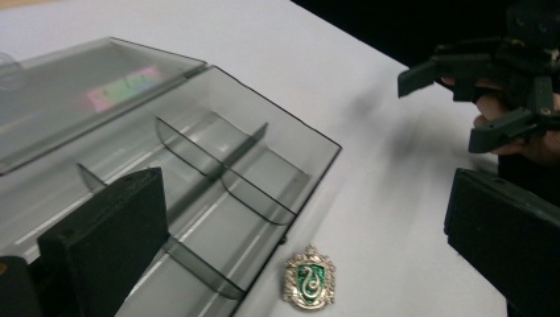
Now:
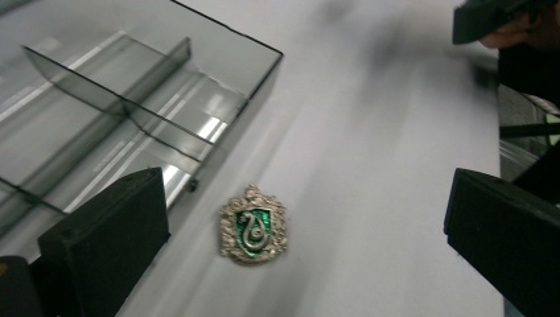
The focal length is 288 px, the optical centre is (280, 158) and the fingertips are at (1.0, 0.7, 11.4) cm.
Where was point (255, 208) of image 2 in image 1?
[313, 264]
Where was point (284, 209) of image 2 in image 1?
[334, 268]
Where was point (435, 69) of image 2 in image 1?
[444, 165]
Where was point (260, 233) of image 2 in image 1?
[316, 285]
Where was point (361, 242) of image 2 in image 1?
[391, 305]
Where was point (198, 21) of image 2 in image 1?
[279, 114]
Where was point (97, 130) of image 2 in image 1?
[195, 186]
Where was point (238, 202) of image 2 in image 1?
[300, 257]
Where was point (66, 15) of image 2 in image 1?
[185, 97]
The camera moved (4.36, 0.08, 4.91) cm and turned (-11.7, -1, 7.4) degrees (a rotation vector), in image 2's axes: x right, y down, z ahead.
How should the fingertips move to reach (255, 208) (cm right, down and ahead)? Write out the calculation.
In image 1: (313, 264)
Lens distortion: small
Without the rotation = (313, 264) rotated by (11.7, 1, -7.4) degrees = (325, 196)
Parallax in x = 325 - 255 = 70 px
Pixels from centre = 325 - 280 = 45 px
Depth = (focal length · move right - pixels from centre · move ahead) / parallax = (288 · 4.36 - 45 · 4.91) / 70 = (1255.68 - 220.95) / 70 = 1034.73 / 70 = 14.8 cm
Right of the camera = (x - centre x) · depth / focal length = (255 - 280) · 14.8 / 288 = -1.3 cm
Down from the camera = (y - centre y) · depth / focal length = (208 - 158) · 14.8 / 288 = 2.6 cm
Offset = (right, down, depth) - fingertips = (-1.3, 2.6, 14.8) - (1.0, 0.7, 11.4) = (-2.3, 1.9, 3.4) cm
Between the fingers? no
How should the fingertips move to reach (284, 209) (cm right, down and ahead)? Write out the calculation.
In image 1: (334, 268)
Lens distortion: small
Without the rotation = (334, 268) rotated by (11.7, 1, -7.4) degrees = (346, 197)
Parallax in x = 346 - 284 = 62 px
Pixels from centre = 346 - 280 = 66 px
Depth = (focal length · move right - pixels from centre · move ahead) / parallax = (288 · 4.36 - 66 · 4.91) / 62 = (1255.68 - 324.06) / 62 = 931.62 / 62 = 15.0 cm
Right of the camera = (x - centre x) · depth / focal length = (284 - 280) · 15.0 / 288 = 0.2 cm
Down from the camera = (y - centre y) · depth / focal length = (209 - 158) · 15.0 / 288 = 2.7 cm
Offset = (right, down, depth) - fingertips = (0.2, 2.7, 15.0) - (1.0, 0.7, 11.4) = (-0.8, 2.0, 3.6) cm
Between the fingers? no
